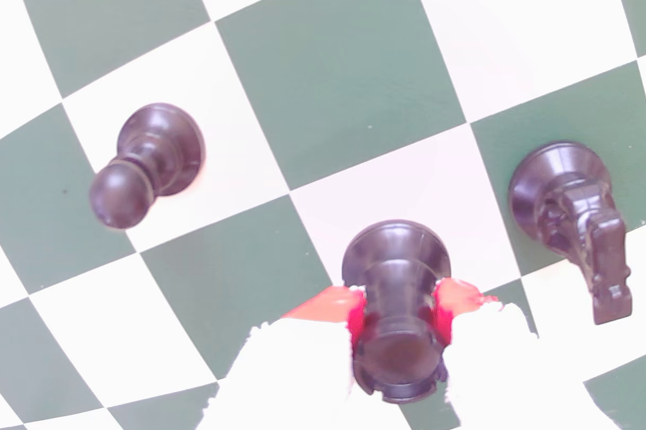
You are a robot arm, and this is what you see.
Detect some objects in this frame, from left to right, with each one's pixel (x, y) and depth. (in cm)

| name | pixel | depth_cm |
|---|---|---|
| black chess pawn | [161, 150] | 11.6 |
| black chess pawn | [399, 264] | 11.4 |
| black chess pawn | [560, 193] | 11.2 |

